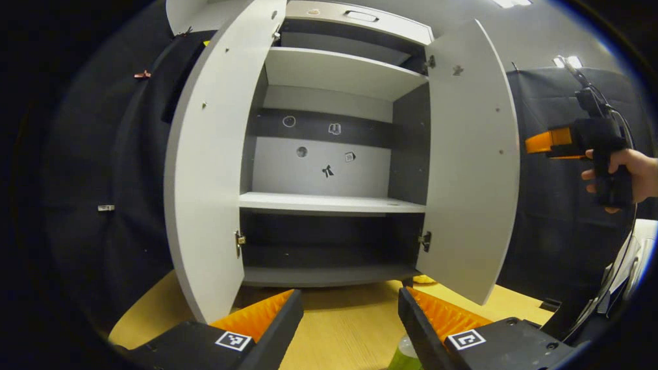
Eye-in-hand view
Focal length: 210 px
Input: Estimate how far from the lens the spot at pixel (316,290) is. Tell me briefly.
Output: 56.0 cm.
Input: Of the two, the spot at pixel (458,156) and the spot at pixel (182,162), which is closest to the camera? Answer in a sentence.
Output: It looks like the spot at pixel (182,162) is nearer.
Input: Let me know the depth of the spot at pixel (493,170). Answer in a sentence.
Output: Its depth is about 30.1 cm.
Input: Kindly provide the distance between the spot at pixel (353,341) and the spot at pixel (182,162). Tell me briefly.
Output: 47.7 cm or so.
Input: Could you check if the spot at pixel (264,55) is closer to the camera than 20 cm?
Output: nope
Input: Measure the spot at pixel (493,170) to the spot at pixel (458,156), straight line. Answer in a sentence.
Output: It's about 10.7 cm.
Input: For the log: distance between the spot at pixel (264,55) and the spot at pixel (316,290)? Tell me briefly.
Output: Estimated: 75.7 cm.
